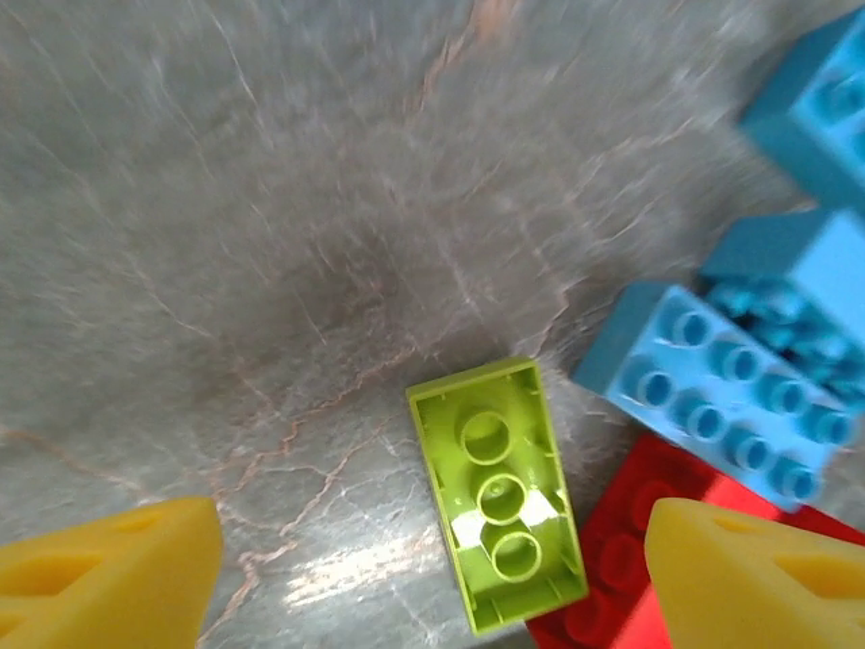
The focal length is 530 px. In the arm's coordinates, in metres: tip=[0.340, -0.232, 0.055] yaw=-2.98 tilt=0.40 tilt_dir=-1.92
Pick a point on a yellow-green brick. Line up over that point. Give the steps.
Yellow-green brick: at (498, 494)
Going straight down, the gripper lands at: (399, 443)
Error right in the picture ≈ 0.024 m
Error up in the picture ≈ -0.012 m
Picture right, in the arm's axes = (cos(yaw), sin(yaw)) = (cos(-2.98), sin(-2.98)) = (-0.987, -0.161)
Picture up, in the arm's axes = (-sin(yaw), cos(yaw)) = (0.161, -0.987)
Move = error right · picture right + error up · picture up = 0.024 · (-0.987, -0.161) + (-0.012) · (0.161, -0.987) = (-0.026, 0.008) m
Target = tip + move = (0.340, -0.232) + (-0.026, 0.008) = (0.314, -0.224) m
Distance to move = √((-0.026)² + 0.008²) = 0.027 m
Lined up to begin with (within 0.02 m)? 0.027 ≥ 0.02, so no
